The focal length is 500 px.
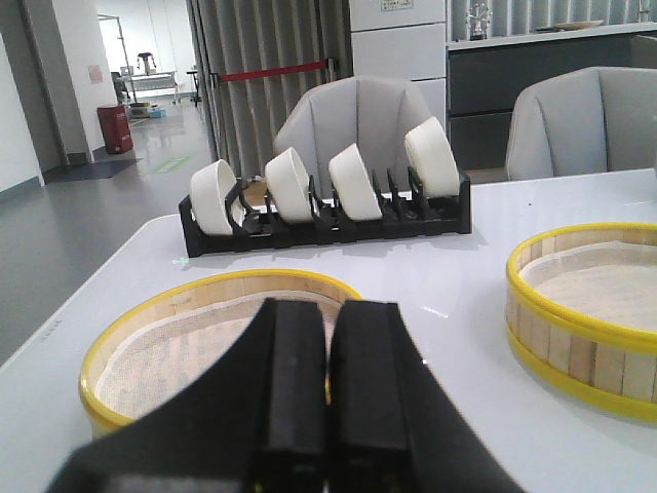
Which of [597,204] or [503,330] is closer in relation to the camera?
[503,330]

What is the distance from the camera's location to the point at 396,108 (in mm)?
1536

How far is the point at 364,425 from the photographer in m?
0.075

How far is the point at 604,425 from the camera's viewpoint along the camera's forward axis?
1.160ft

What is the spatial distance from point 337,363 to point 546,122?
1.099m

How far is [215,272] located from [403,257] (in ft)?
0.822

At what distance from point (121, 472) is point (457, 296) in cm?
51.5

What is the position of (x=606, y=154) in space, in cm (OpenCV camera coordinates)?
(58.6, -14.6, 107.5)

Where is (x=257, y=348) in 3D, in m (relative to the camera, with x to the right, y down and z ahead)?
(-0.013, 0.023, 0.092)

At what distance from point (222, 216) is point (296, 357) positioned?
2.079 feet

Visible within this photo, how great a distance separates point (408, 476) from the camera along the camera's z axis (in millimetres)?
69

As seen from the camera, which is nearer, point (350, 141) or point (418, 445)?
point (418, 445)

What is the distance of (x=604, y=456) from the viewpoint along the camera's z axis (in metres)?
0.329

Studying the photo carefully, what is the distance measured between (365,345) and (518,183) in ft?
2.921

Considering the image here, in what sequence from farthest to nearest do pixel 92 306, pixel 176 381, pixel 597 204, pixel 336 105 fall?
pixel 336 105 > pixel 597 204 > pixel 92 306 > pixel 176 381

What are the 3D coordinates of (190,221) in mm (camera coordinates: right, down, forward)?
(-197, -3, 715)

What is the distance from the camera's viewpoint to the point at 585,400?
37.1 cm

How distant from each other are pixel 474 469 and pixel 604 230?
521 mm

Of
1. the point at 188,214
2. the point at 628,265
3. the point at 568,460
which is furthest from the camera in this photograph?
the point at 188,214

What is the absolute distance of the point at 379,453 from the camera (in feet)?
0.235

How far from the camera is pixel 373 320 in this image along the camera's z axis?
0.345 feet

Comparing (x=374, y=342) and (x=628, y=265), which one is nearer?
(x=374, y=342)

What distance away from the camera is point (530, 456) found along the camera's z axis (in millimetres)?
335
